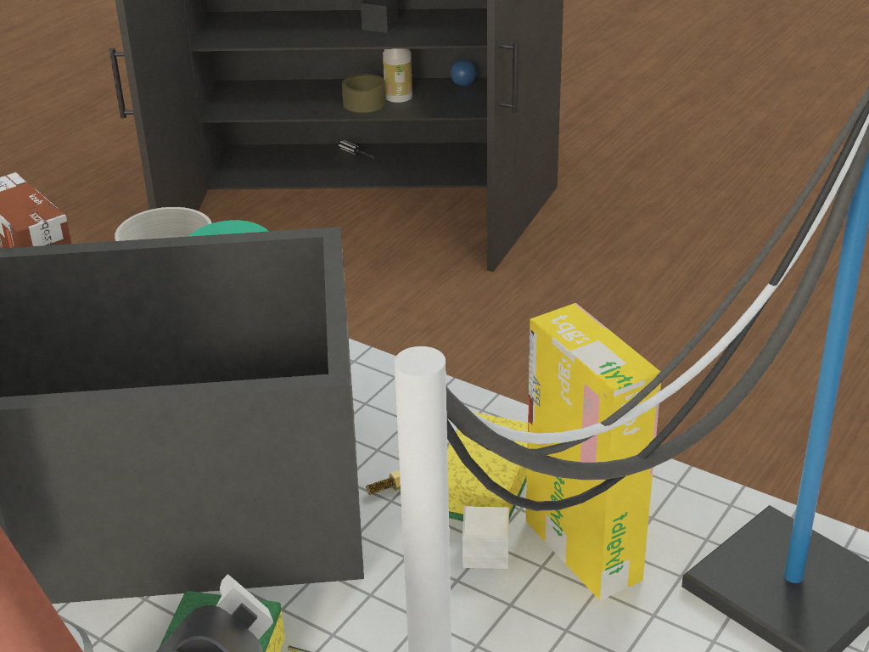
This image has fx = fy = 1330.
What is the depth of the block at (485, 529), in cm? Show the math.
Real size ≈ 4.3 cm
Edge pixels: (485, 507), (485, 568)
Size in pixels = 568 - 507 = 61 px
Distance from the camera = focal length × real size / size in pixels = 1330 × 4.3 / 61 = 93.8 cm
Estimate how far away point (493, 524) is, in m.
0.933
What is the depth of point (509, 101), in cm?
251.0
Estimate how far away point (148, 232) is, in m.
1.193
